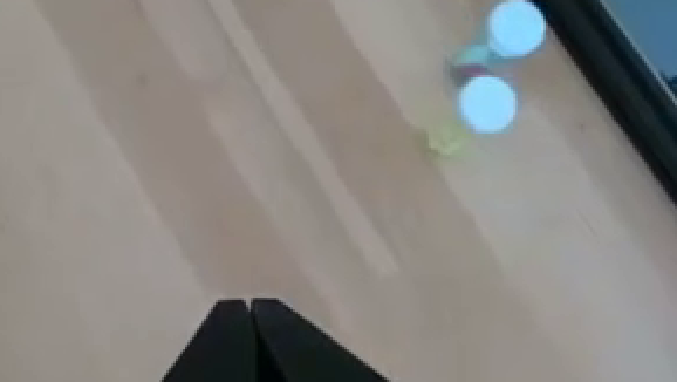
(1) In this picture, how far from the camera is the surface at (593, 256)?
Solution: roughly 43.5 centimetres
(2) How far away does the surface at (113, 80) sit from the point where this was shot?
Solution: roughly 40.0 centimetres
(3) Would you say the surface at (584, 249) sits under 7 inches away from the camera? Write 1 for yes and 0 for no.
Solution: 0
